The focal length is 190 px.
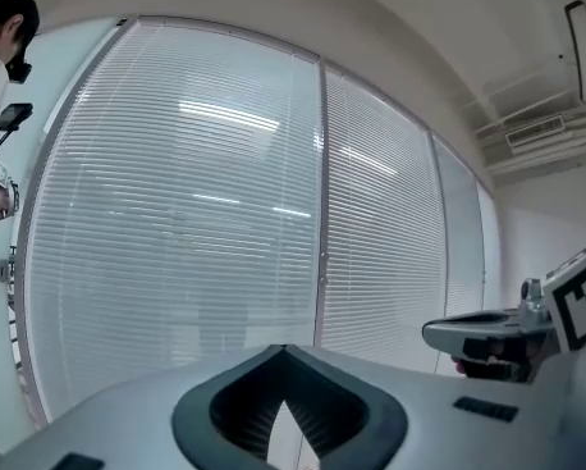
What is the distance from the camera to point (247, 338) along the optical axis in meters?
0.450

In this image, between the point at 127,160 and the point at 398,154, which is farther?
the point at 398,154

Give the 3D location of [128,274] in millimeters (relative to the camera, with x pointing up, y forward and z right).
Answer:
(-84, 354, -381)

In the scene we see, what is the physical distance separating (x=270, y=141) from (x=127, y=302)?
0.573 metres

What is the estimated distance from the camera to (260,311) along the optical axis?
475 millimetres

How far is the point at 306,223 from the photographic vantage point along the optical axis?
1.839ft

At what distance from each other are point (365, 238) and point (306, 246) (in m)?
0.236

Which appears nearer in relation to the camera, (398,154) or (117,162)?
(117,162)

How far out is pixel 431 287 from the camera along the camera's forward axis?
800mm

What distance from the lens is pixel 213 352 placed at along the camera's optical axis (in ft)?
1.335

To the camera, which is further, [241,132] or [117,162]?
[241,132]

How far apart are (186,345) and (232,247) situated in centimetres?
27.2

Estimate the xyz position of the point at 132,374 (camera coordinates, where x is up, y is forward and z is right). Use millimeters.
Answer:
(-337, 311, -395)

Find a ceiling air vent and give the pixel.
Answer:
(538, 131)

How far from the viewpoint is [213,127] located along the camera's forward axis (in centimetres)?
47.8

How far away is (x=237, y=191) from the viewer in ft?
1.609

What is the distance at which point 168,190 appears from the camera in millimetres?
416

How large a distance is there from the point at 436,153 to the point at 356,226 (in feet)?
2.786
